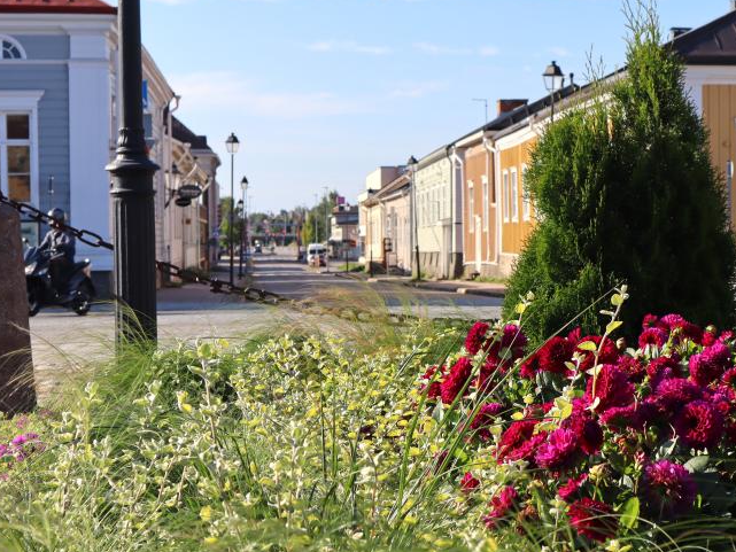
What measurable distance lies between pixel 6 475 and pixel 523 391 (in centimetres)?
169

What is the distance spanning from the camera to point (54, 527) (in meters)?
2.32

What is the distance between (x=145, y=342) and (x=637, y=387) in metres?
2.46

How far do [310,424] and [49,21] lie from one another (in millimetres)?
19482

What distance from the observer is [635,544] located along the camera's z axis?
2.73m

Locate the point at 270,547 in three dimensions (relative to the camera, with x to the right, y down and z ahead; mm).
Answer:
(-178, 498, 2107)

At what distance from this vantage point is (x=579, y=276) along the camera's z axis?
5237 millimetres

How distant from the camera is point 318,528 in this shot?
2228 mm

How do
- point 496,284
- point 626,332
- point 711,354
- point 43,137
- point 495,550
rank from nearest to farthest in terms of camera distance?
point 495,550 < point 711,354 < point 626,332 < point 43,137 < point 496,284

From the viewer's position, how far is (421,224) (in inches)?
1880

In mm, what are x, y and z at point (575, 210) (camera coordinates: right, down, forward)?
(988, -311, 5363)

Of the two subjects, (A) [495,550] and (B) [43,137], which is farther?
(B) [43,137]

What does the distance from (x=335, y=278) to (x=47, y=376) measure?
3337cm

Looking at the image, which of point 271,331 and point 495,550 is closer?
point 495,550

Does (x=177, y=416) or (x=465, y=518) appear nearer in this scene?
(x=465, y=518)

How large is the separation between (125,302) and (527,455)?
141 inches

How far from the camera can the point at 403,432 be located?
141 inches

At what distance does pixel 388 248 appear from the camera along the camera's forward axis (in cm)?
5684

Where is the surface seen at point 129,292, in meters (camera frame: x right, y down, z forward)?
(-1.24, 0.08, 6.04)

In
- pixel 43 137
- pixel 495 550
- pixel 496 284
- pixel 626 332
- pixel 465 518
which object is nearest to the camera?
pixel 495 550

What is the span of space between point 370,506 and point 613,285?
3008 millimetres

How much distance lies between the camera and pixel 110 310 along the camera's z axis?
672 inches

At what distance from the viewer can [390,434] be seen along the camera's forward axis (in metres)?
3.58
